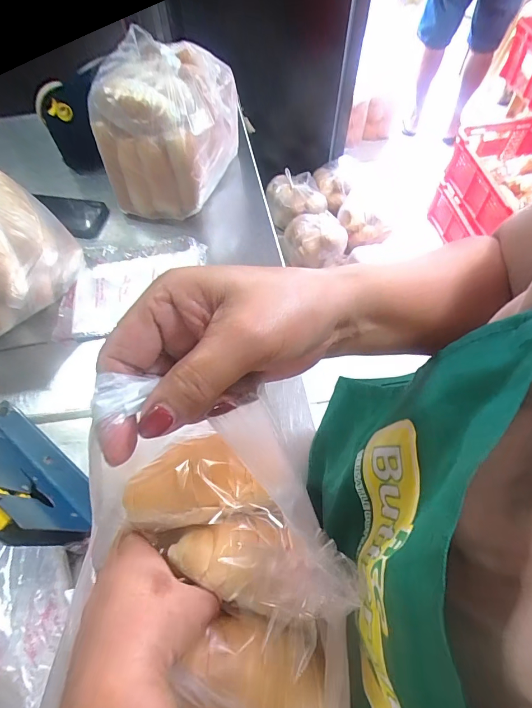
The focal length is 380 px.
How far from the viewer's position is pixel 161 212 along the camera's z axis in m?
0.631

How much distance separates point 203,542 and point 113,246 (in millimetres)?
511

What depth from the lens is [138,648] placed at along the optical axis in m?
0.180

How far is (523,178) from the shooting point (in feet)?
4.282

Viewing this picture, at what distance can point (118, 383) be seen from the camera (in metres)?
0.160

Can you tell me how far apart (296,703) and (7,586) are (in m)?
0.316

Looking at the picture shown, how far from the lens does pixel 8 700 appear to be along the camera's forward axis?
342 millimetres

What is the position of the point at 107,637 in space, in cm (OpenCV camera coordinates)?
(-7.7, 13.7, 18.5)

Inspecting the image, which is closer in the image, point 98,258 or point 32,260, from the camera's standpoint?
point 32,260

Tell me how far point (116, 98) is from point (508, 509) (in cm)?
63.4

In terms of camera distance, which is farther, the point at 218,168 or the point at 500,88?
the point at 500,88

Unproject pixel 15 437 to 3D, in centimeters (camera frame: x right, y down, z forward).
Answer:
(-30.3, 10.2, 46.4)

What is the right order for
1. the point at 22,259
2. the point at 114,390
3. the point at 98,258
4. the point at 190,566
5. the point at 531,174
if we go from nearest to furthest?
the point at 114,390 → the point at 190,566 → the point at 22,259 → the point at 98,258 → the point at 531,174

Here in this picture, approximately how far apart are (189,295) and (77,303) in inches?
18.77

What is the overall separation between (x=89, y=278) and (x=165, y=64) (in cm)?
31.7

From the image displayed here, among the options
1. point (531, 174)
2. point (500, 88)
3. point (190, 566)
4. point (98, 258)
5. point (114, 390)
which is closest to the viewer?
point (114, 390)

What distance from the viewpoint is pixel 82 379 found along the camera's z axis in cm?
53.7

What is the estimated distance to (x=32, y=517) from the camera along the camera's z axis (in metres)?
0.325

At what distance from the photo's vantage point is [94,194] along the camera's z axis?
0.704m

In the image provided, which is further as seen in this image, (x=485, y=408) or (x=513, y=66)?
(x=513, y=66)

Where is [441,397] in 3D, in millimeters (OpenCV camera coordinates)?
(92, 23, 200)

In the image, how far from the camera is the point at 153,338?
0.164 metres

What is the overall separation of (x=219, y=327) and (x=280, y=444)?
11.3cm
